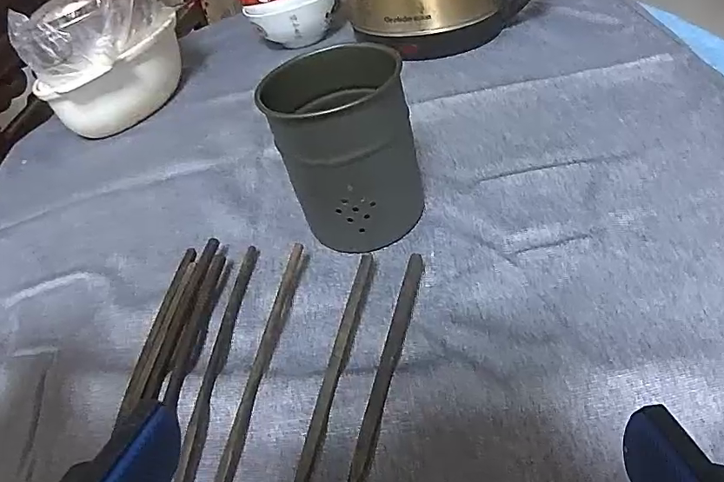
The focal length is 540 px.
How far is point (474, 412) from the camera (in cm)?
23.3
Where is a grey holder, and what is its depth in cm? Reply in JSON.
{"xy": [357, 140], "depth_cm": 26.1}
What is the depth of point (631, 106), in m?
0.374
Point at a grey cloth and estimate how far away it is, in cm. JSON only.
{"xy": [623, 241], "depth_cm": 28.6}
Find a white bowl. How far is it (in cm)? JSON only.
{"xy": [300, 22], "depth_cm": 51.6}
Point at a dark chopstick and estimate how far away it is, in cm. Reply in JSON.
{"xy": [391, 351], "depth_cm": 26.5}
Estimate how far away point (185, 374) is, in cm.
27.5
